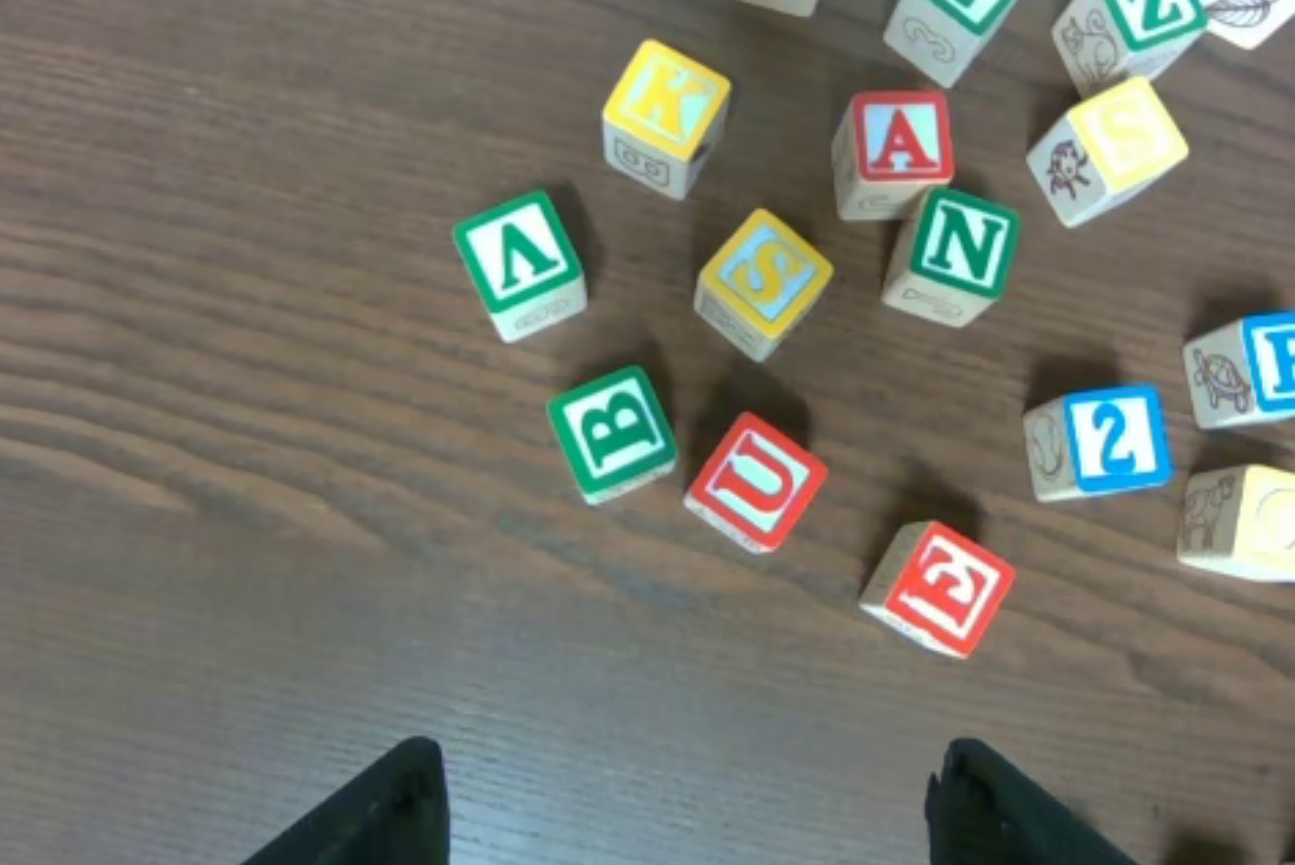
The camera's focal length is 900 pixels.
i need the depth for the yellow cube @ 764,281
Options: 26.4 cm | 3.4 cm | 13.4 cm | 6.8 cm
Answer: 26.4 cm
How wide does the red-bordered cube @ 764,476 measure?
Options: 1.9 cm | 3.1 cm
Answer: 3.1 cm
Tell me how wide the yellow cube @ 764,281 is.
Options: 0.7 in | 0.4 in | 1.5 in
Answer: 1.5 in
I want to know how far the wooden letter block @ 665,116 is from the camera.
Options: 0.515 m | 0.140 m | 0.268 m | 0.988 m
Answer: 0.268 m
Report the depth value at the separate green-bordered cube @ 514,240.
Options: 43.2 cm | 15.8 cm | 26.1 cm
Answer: 26.1 cm
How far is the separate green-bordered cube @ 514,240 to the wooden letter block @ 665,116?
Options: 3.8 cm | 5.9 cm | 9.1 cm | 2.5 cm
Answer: 5.9 cm
